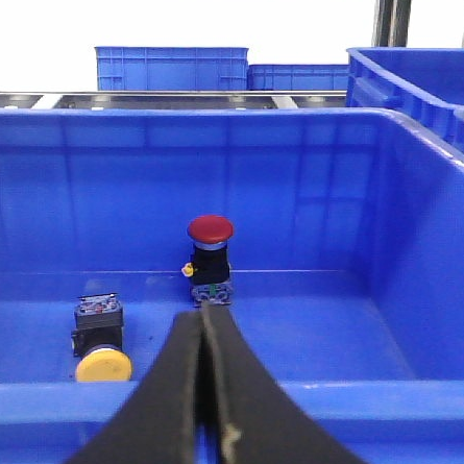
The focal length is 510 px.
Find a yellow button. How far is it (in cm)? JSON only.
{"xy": [106, 364], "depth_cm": 31.5}
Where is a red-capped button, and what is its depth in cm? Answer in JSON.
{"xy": [211, 229], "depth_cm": 40.0}
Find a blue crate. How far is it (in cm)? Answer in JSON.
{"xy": [377, 247], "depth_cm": 42.9}
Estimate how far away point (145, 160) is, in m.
0.410
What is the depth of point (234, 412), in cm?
7.4
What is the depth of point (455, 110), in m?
0.396
